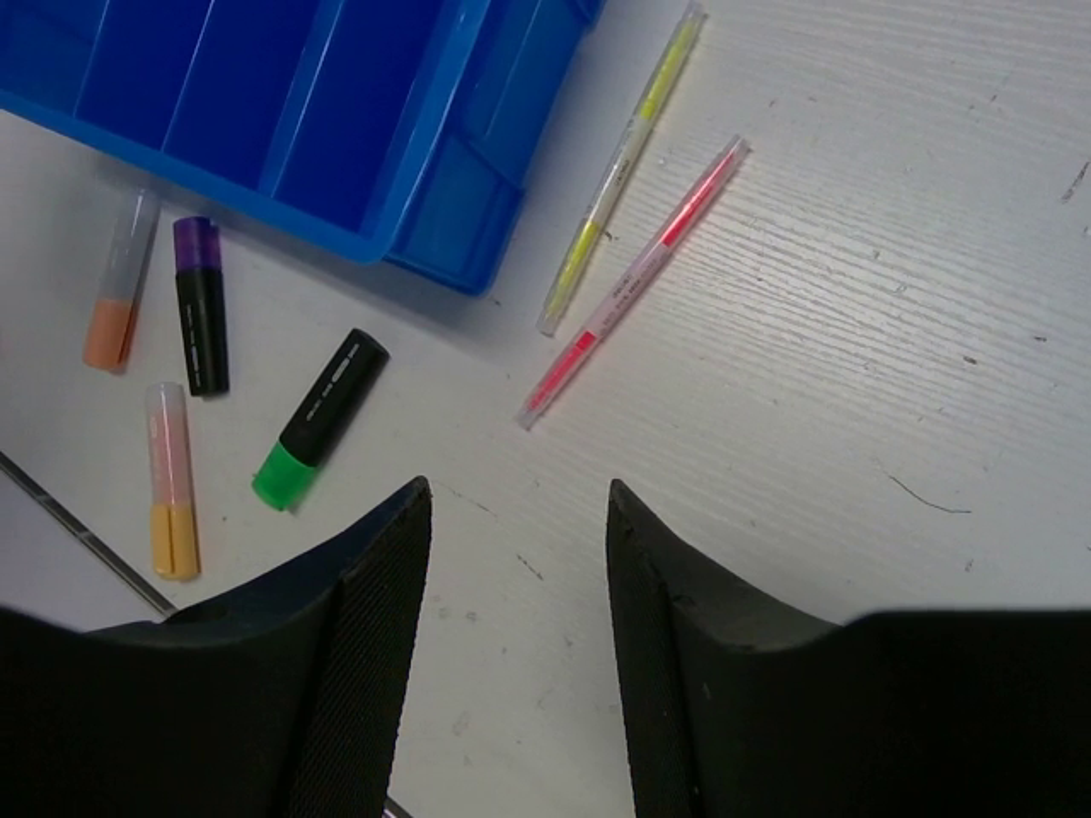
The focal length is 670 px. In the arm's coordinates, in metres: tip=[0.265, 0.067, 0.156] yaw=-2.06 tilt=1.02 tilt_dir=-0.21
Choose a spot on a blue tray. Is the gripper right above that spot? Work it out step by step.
Blue tray: at (365, 126)
Going straight down, the gripper lands at: (670, 483)
Offset right in the image ≈ -0.141 m
Offset up in the image ≈ 0.171 m
Image right, in the arm's axes = (cos(yaw), sin(yaw)) = (cos(-2.06), sin(-2.06)) = (-0.470, -0.883)
Image up, in the arm's axes = (-sin(yaw), cos(yaw)) = (0.883, -0.470)
Move = offset right × image right + offset up × image up = -0.141 × (-0.470, -0.883) + 0.171 × (0.883, -0.470) = (0.217, 0.044) m
New position = tip + move = (0.265, 0.067) + (0.217, 0.044) = (0.482, 0.111) m
Length of the move = √(0.217² + 0.044²) = 0.221 m
Lined up (within 0.02 m)? 0.221 ≥ 0.02, so no
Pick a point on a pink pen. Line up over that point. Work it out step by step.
Pink pen: at (713, 179)
Going straight down, the gripper lands at: (670, 483)
Offset right in the image ≈ 0.022 m
Offset up in the image ≈ 0.125 m
Image right, in the arm's axes = (cos(yaw), sin(yaw)) = (cos(-2.06), sin(-2.06)) = (-0.470, -0.883)
Image up, in the arm's axes = (-sin(yaw), cos(yaw)) = (0.883, -0.470)
Move = offset right × image right + offset up × image up = 0.022 × (-0.470, -0.883) + 0.125 × (0.883, -0.470) = (0.100, -0.078) m
New position = tip + move = (0.265, 0.067) + (0.100, -0.078) = (0.365, -0.011) m
Length of the move = √(0.100² + (-0.078)²) = 0.127 m
Lined up already (within 0.02 m)? 0.127 ≥ 0.02, so no
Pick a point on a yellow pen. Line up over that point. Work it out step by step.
Yellow pen: at (684, 38)
Going straight down, the gripper lands at: (670, 483)
Offset right in the image ≈ 0.010 m
Offset up in the image ≈ 0.189 m
Image right, in the arm's axes = (cos(yaw), sin(yaw)) = (cos(-2.06), sin(-2.06)) = (-0.470, -0.883)
Image up, in the arm's axes = (-sin(yaw), cos(yaw)) = (0.883, -0.470)
Move = offset right × image right + offset up × image up = 0.010 × (-0.470, -0.883) + 0.189 × (0.883, -0.470) = (0.162, -0.098) m
New position = tip + move = (0.265, 0.067) + (0.162, -0.098) = (0.427, -0.031) m
Length of the move = √(0.162² + (-0.098)²) = 0.189 m
Lined up already (within 0.02 m)? 0.189 ≥ 0.02, so no
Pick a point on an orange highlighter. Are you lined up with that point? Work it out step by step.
Orange highlighter: at (176, 561)
Going straight down, the gripper lands at: (670, 483)
Offset right in the image ≈ -0.287 m
Offset up in the image ≈ -0.050 m
Image right, in the arm's axes = (cos(yaw), sin(yaw)) = (cos(-2.06), sin(-2.06)) = (-0.470, -0.883)
Image up, in the arm's axes = (-sin(yaw), cos(yaw)) = (0.883, -0.470)
Move = offset right × image right + offset up × image up = -0.287 × (-0.470, -0.883) + (-0.050) × (0.883, -0.470) = (0.091, 0.277) m
New position = tip + move = (0.265, 0.067) + (0.091, 0.277) = (0.356, 0.344) m
Length of the move = √(0.091² + 0.277²) = 0.292 m
Lined up (within 0.02 m)? 0.292 ≥ 0.02, so no
